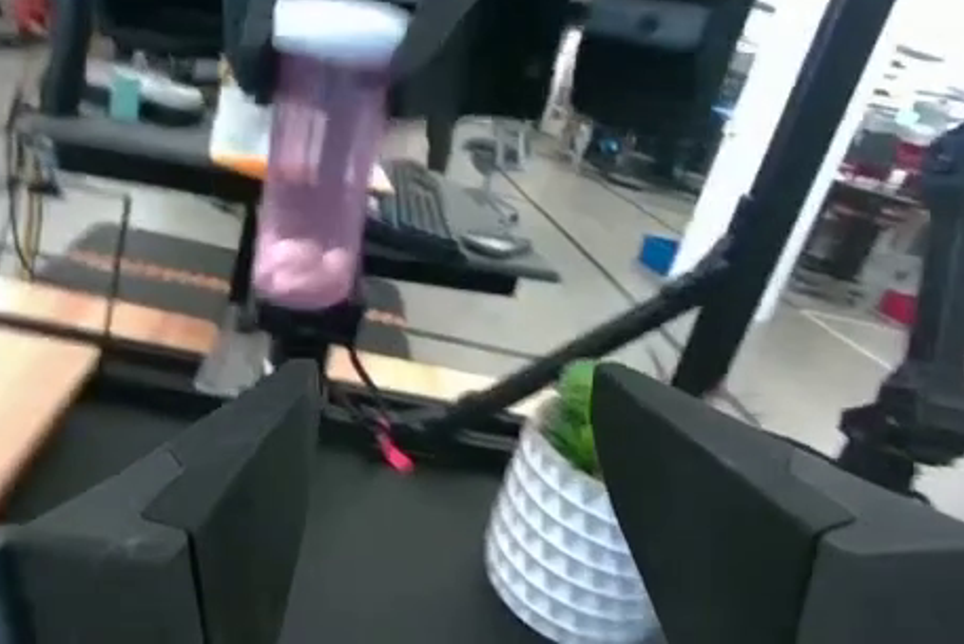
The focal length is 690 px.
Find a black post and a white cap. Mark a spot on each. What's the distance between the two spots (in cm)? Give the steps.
Black post: at (735, 298), depth ~ 59.8 cm
White cap: at (340, 28), depth ~ 12.7 cm
Difference in the image plane ~ 31.6 cm
Depth difference = 59.8 - 12.7 = 47.1 cm
Total distance = sqrt(difference in the image plane**2 + depth difference**2) = sqrt(31.6**2 + 47.1**2) = 56.7 cm
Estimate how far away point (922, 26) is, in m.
4.246
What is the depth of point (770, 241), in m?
0.580
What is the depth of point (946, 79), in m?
4.289
